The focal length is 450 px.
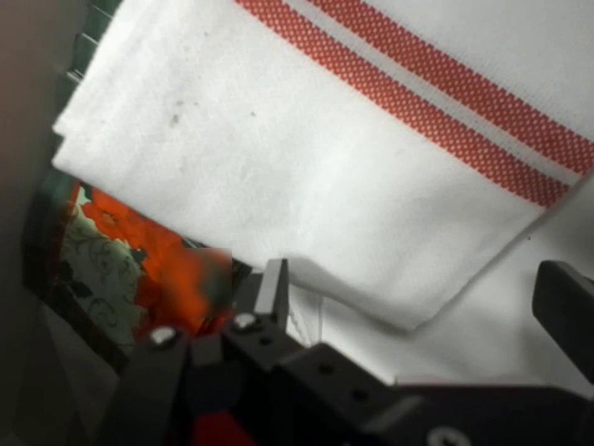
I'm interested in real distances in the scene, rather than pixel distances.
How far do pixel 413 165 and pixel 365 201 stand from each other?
21mm

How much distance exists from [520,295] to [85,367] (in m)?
0.268

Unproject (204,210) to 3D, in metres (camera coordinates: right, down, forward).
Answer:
(-0.035, -0.005, 0.174)

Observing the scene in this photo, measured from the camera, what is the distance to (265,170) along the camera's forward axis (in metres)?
0.165

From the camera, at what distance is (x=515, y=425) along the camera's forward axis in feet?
0.273

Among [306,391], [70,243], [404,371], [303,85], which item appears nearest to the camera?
[306,391]

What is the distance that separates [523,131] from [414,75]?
38 millimetres

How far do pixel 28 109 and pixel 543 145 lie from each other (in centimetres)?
22.0

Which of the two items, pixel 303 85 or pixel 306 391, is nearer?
pixel 306 391

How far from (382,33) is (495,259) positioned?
88mm

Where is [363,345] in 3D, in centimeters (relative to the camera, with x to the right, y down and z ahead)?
(3.0, 5.4, 20.0)

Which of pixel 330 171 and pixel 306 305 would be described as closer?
pixel 330 171

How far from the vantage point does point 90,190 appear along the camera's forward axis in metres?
0.237

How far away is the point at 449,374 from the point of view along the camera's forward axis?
184 millimetres

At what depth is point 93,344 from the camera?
0.278 metres

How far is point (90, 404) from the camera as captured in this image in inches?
12.45

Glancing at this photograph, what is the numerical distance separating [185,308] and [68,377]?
15.2 centimetres

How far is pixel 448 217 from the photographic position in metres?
0.153

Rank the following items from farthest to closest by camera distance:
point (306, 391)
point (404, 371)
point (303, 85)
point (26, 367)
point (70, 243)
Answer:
point (26, 367) → point (70, 243) → point (404, 371) → point (303, 85) → point (306, 391)

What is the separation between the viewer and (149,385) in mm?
94

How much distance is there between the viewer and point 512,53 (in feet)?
0.430

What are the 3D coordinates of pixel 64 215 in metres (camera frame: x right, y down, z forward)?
(-0.123, -0.004, 0.249)

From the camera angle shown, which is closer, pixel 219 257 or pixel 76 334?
pixel 219 257
